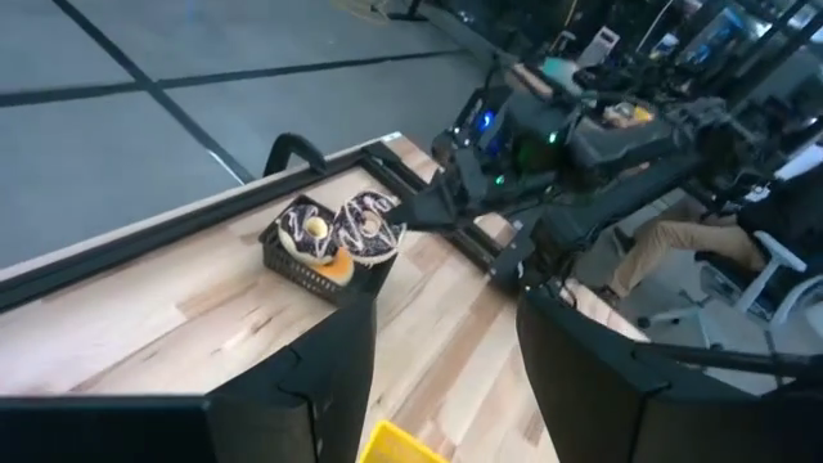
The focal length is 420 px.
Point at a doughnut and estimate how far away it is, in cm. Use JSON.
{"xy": [367, 236], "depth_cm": 48.0}
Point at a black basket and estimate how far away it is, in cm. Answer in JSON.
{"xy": [367, 282], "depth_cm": 53.5}
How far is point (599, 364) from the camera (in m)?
0.069
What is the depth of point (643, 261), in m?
2.177
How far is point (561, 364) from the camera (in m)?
0.082
